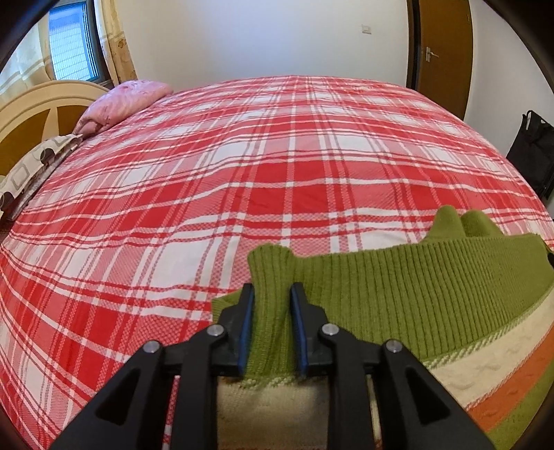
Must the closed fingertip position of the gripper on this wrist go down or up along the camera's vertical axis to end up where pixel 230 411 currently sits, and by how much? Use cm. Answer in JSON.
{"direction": "down", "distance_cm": 5.2}

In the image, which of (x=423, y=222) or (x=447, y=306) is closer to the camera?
(x=447, y=306)

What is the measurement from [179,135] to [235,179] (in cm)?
24.7

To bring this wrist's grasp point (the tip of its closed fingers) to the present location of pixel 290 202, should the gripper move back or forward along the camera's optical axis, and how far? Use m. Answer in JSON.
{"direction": "forward", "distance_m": 0.053}

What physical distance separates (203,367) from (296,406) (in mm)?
56

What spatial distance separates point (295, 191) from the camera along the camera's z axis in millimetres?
192

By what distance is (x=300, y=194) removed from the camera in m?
0.19

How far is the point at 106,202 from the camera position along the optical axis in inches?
9.60

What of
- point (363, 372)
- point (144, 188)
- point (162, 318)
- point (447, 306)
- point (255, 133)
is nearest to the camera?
point (363, 372)

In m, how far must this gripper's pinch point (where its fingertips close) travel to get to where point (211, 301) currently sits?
0.04

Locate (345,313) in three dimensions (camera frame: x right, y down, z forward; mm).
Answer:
(42, 43, 112)

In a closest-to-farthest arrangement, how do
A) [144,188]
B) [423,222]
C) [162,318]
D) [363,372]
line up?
[363,372]
[162,318]
[423,222]
[144,188]

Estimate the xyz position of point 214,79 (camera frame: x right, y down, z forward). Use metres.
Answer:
(-0.501, -1.393, 1.443)

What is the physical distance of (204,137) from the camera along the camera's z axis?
321 mm

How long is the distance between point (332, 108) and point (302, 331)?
425 millimetres

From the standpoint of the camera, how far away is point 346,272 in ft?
0.42

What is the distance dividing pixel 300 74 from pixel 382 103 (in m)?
1.46

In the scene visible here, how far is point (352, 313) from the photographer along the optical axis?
110 mm

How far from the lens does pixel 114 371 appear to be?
0.325 ft

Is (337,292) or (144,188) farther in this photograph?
(144,188)

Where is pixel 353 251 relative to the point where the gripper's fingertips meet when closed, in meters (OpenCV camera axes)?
(0.059, -0.025, 0.014)

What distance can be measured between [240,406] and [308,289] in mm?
78

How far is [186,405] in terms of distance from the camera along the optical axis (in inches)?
1.68

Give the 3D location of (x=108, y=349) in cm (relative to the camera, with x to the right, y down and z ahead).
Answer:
(-12.5, 8.6, 11.1)

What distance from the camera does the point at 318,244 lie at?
0.15 m

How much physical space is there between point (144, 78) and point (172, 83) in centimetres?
29.3

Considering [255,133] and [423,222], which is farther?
[255,133]
